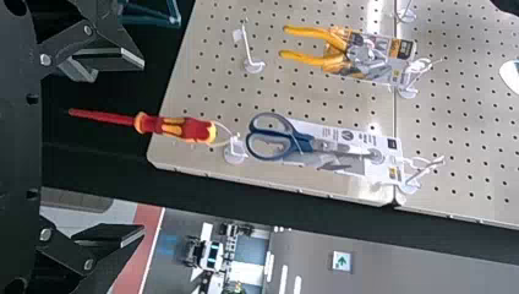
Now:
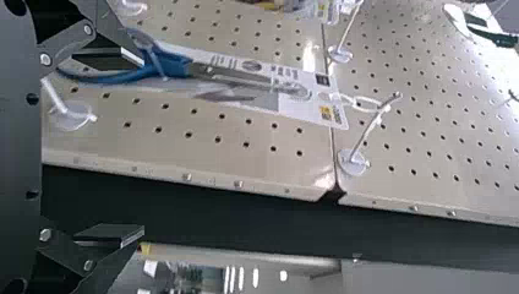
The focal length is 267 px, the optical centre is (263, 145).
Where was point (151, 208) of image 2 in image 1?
[278, 207]
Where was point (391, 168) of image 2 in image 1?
[436, 188]
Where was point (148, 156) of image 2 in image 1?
[279, 179]
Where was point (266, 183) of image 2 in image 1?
[348, 197]
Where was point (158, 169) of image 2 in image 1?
[283, 186]
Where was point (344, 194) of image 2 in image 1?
[399, 205]
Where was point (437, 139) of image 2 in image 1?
[480, 166]
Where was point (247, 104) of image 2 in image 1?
[348, 171]
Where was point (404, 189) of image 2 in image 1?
[444, 204]
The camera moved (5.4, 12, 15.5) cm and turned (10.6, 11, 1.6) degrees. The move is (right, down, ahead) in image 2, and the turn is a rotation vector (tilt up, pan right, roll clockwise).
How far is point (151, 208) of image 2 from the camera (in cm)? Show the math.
Same point in image 1: (278, 207)
Lens distortion: small
With the camera's turn undone = (278, 207) rotated by (-10.6, -11, -1.6) degrees = (228, 263)
Parallax in x = 228 - 151 = 77 px
Pixels from centre = 228 - 263 = -35 px
Depth = (focal length * move right - pixels from centre * move ahead) / parallax = (267 * 5.4 - (-35) * 15.5) / 77 = (1441.8 - (-542.5)) / 77 = 1984.3 / 77 = 25.8 cm
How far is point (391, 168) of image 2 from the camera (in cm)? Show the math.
Same point in image 1: (436, 188)
Lens distortion: small
With the camera's turn undone = (436, 188) rotated by (-10.6, -11, -1.6) degrees = (378, 230)
Parallax in y = 230 - 168 = 62 px
Pixels from centre = 230 - 145 = 85 px
Depth = (focal length * move down - pixels from centre * move ahead) / parallax = (267 * 12 - 85 * 15.5) / 62 = (3204 - 1317.5) / 62 = 1886.5 / 62 = 30.4 cm
